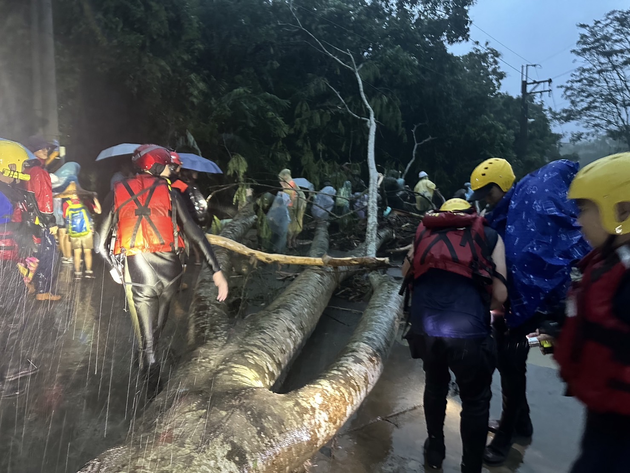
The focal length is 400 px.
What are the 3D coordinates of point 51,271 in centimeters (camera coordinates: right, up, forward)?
(-219, -29, 333)

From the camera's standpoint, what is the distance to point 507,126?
1225 cm

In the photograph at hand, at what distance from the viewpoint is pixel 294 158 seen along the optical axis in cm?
529

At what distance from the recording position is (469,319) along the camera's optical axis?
5.73 ft

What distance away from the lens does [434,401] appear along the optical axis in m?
2.00

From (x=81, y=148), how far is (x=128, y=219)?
1.53 metres

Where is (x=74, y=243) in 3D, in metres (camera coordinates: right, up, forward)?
(-2.33, -0.07, 3.88)

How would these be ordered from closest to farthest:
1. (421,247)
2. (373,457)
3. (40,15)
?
1. (421,247)
2. (373,457)
3. (40,15)

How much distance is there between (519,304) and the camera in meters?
2.00

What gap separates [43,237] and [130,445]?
2202 millimetres

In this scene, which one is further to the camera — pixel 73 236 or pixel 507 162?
pixel 73 236

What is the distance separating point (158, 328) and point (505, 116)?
41.5 feet

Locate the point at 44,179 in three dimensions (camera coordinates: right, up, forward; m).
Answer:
(-1.93, 0.41, 2.86)

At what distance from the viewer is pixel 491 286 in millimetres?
1831

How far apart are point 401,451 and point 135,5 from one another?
3972 mm

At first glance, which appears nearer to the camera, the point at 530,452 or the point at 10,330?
the point at 530,452

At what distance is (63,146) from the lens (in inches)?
113

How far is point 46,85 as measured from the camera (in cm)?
272

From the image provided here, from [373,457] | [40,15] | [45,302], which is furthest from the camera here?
[45,302]

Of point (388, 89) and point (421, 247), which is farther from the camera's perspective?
point (388, 89)

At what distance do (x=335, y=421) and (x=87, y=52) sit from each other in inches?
126

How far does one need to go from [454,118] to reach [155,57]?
28.3 feet

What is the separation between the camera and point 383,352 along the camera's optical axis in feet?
8.95
